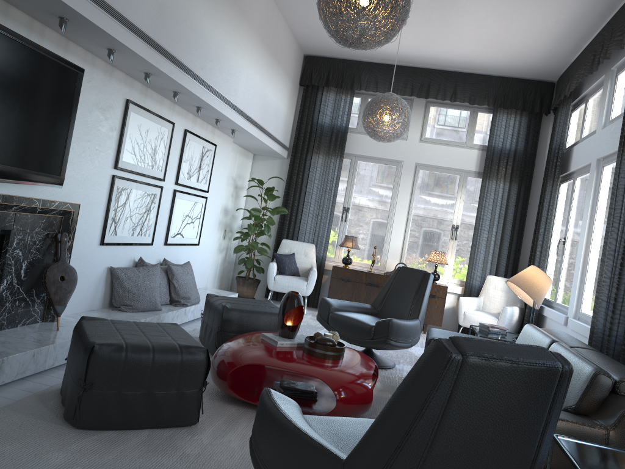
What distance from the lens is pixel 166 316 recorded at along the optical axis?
434 centimetres

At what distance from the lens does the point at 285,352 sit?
10.00ft

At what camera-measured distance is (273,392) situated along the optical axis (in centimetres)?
183

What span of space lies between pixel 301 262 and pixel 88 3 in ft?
15.1

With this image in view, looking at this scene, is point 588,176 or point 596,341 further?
point 588,176

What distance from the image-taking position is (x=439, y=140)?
699 centimetres

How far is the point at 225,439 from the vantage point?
2455 millimetres

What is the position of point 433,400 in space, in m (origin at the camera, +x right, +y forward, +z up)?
(0.28, 1.24, -0.43)

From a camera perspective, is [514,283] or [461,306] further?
[461,306]

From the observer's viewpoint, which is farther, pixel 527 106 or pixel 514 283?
pixel 527 106

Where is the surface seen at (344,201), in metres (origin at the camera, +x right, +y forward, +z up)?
(0.42, 7.17, 0.15)

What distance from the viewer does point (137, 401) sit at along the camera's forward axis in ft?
7.83

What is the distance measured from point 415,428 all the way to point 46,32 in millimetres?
2936

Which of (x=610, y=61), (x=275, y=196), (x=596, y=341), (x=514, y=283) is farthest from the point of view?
(x=275, y=196)

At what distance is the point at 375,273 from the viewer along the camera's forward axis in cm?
656

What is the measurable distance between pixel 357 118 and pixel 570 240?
3046 mm

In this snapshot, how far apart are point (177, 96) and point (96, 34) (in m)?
1.20

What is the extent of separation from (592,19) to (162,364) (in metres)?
4.72

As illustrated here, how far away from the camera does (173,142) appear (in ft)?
15.8

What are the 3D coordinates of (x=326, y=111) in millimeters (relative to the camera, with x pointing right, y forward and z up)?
(182, 7174, 1344)

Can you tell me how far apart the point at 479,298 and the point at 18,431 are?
5.38 m

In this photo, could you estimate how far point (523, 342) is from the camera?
11.7 ft

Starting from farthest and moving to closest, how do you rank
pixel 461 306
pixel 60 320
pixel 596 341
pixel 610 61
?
pixel 461 306 > pixel 610 61 > pixel 596 341 > pixel 60 320
